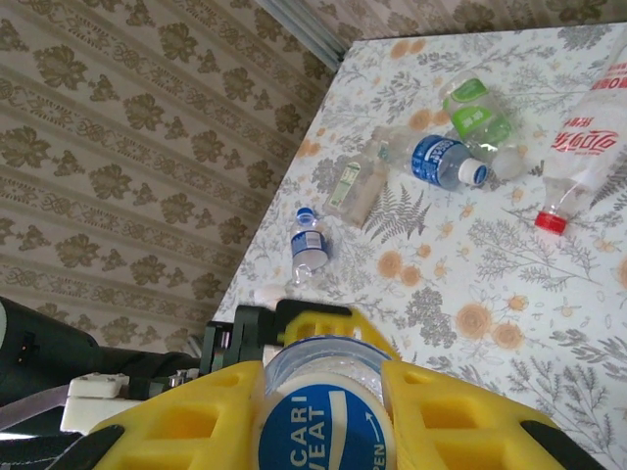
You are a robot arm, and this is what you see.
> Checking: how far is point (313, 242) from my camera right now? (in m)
From the viewpoint of this photo, point (313, 242) is 0.629 meters away.
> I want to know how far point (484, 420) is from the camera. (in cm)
From the lens, point (484, 420) is about 6.8 centimeters away.
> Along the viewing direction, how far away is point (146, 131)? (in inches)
Along the camera's viewing axis, point (146, 131) is 27.7 inches out.
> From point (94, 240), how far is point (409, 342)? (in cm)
Going straight from point (94, 240) to point (409, 342) covers 58.8 centimeters.
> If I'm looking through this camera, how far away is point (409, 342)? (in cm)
Measured from the camera, point (409, 342) is 50.2 centimeters away.
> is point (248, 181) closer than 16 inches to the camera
no
